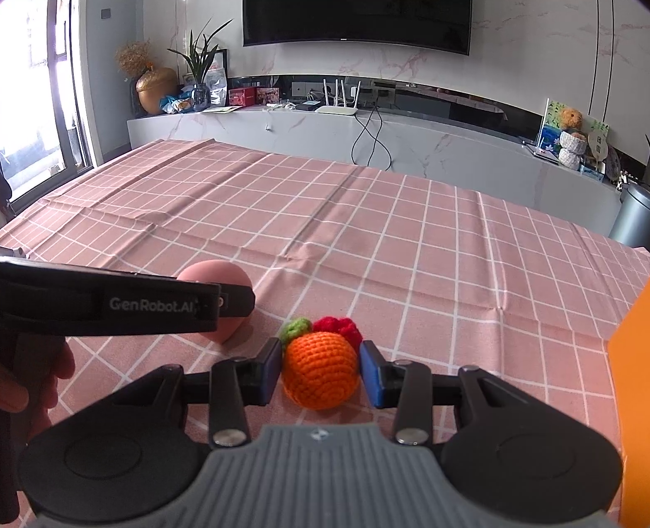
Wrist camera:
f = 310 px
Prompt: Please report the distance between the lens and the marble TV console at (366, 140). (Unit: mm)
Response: I'd say 1331 millimeters.

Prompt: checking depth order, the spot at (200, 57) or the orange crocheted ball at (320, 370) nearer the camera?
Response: The orange crocheted ball at (320, 370) is nearer the lens.

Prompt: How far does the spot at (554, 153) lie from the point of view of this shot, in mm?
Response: It's roughly 1142 millimeters from the lens.

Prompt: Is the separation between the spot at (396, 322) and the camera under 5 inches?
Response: no

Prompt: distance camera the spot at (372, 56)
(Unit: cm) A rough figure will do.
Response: 129 centimeters or so.

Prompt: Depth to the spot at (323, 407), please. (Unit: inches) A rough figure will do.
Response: I'd estimate 5 inches.

